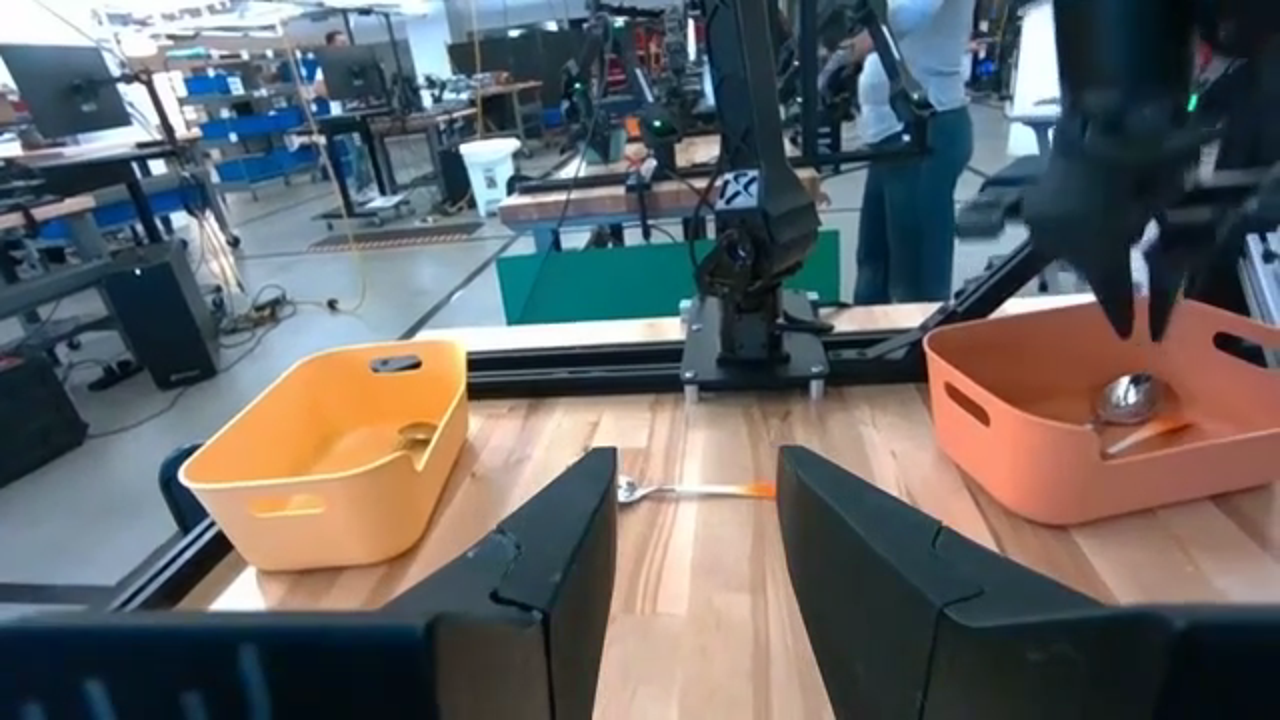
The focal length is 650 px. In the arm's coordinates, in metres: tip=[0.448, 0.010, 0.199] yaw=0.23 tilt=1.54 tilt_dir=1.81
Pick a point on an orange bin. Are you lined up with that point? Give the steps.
Orange bin: pixel (317, 491)
Going straight down, the gripper lands: below the picture
Offset right in the picture ≈ -0.217 m
Offset up in the picture ≈ 0.224 m
Picture right, in the arm's axes = (cos(yaw), sin(yaw)) = (cos(0.23), sin(0.23)) = (0.974, 0.228)
Picture up, in the arm's axes = (-sin(yaw), cos(yaw)) = (-0.228, 0.974)
Move = offset right × picture right + offset up × picture up = -0.217 × (0.974, 0.228) + 0.224 × (-0.228, 0.974) = (-0.262, 0.169) m
Target = tip + move = (0.448, 0.010) + (-0.262, 0.169) = (0.186, 0.179) m
Length of the move = √((-0.262)² + 0.169²) = 0.312 m
Lined up (within 0.02 m)? 0.312 ≥ 0.02, so no
